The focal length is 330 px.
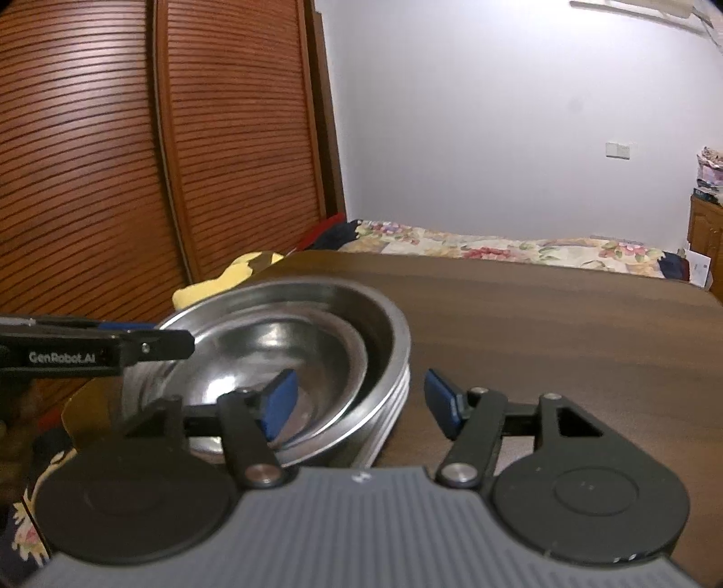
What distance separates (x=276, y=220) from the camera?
1.212m

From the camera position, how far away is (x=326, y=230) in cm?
139.1

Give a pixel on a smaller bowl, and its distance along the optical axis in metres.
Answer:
[253, 362], 0.202 metres

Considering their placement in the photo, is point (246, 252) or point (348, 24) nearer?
point (246, 252)

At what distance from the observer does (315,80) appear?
1.221m

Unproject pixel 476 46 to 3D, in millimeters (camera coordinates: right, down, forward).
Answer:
(714, -1577, 1593)

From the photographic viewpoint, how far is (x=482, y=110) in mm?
1787

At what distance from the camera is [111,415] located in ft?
0.418

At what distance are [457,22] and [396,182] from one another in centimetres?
126.2

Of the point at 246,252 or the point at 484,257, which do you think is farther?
the point at 484,257

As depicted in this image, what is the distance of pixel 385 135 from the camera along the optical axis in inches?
85.18

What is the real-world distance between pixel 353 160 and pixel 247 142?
1482 millimetres

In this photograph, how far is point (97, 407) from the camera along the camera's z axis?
0.819ft

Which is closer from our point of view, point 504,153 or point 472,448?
point 472,448

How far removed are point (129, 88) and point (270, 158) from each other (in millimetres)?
599

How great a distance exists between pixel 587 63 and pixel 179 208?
7.442 ft

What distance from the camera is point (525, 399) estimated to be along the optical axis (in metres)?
0.221

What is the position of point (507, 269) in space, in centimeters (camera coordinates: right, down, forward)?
(20.0, -3.8, 43.4)
